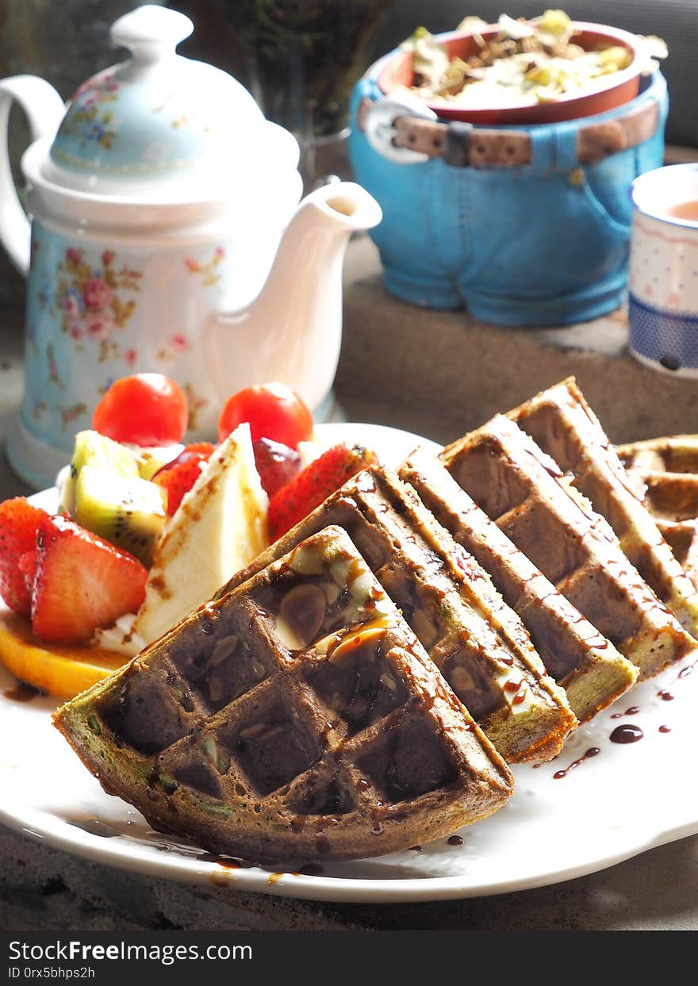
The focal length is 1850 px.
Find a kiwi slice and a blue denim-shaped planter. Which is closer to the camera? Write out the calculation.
Kiwi slice: at (120, 510), depth ≈ 50.8 cm
Blue denim-shaped planter: at (510, 223), depth ≈ 63.3 cm
Compare the depths: 50.8 < 63.3
Closer: kiwi slice
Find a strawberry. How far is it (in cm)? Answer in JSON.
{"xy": [81, 581], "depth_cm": 49.2}
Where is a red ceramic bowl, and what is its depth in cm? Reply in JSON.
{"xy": [539, 112], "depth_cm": 61.9}
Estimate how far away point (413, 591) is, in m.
0.441
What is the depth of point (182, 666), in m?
0.434
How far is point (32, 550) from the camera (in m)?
0.505
